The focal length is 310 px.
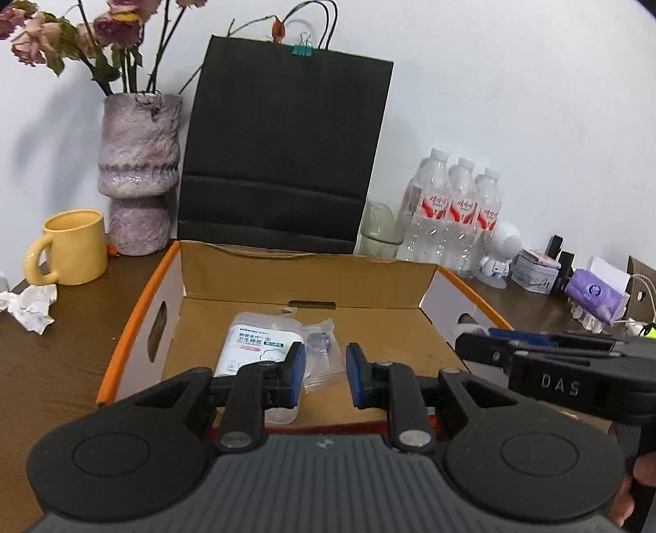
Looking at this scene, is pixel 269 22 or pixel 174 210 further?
pixel 174 210

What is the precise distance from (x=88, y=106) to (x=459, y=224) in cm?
73.3

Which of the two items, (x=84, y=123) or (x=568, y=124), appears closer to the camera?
(x=84, y=123)

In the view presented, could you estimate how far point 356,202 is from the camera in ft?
1.355

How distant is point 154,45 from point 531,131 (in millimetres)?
770

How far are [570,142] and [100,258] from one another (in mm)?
985

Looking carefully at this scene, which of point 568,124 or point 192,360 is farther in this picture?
point 568,124

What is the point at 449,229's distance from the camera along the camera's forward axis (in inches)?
20.88

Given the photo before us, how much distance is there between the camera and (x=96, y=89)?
0.357 metres

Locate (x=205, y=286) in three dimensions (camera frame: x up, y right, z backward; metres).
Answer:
(-0.014, -0.140, -0.335)

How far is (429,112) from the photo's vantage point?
1.574 ft

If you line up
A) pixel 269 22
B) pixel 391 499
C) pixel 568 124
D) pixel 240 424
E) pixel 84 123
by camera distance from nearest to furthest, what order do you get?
pixel 391 499 < pixel 240 424 < pixel 269 22 < pixel 84 123 < pixel 568 124

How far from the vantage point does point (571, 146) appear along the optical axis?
53.5 centimetres

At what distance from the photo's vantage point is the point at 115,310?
28.6 cm

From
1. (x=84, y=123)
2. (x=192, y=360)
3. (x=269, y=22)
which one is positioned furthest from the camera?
(x=84, y=123)

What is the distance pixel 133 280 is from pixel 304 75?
0.350m

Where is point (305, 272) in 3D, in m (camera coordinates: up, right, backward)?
(0.003, -0.024, -0.356)

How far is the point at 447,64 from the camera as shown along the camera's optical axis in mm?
437

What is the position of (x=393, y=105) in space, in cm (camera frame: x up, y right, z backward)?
(29.6, 11.6, -46.8)

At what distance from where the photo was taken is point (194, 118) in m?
0.336

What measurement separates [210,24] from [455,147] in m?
0.497

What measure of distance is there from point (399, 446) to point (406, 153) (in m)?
0.538

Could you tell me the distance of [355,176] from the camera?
397 millimetres
